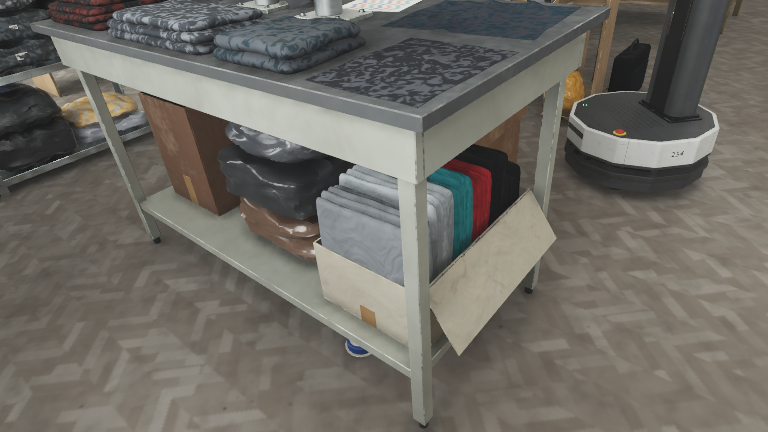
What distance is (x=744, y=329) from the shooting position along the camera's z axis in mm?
1340

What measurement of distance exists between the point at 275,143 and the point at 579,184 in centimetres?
138.2

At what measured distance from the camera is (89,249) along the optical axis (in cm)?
190.7

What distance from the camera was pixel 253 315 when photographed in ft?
5.019

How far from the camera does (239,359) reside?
1385 mm

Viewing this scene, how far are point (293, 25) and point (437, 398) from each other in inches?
37.50

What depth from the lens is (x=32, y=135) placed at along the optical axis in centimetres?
236.3

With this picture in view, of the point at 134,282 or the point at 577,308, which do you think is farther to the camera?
the point at 134,282

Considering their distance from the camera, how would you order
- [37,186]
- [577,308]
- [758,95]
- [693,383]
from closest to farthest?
[693,383] → [577,308] → [37,186] → [758,95]

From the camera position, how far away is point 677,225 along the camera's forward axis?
5.758 feet

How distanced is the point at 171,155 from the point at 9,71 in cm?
127.4

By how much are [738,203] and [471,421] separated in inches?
57.27

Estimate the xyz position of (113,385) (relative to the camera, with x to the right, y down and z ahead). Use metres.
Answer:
(-0.767, 0.481, 1.341)

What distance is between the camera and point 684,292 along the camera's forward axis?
147.5 centimetres

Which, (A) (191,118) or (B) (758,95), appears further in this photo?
(B) (758,95)

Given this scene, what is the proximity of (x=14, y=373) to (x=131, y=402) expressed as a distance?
1.398ft

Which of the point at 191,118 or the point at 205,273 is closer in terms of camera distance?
the point at 191,118

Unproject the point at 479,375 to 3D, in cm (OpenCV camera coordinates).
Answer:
(25.8, 43.2, 127.9)

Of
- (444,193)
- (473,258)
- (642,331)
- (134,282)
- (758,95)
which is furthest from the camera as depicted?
(758,95)

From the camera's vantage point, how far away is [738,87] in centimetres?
279.9

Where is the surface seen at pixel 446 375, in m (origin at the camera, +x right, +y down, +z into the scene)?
(0.170, 0.434, 1.286)

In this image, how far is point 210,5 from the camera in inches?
42.97

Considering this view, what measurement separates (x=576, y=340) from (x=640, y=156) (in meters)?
0.863
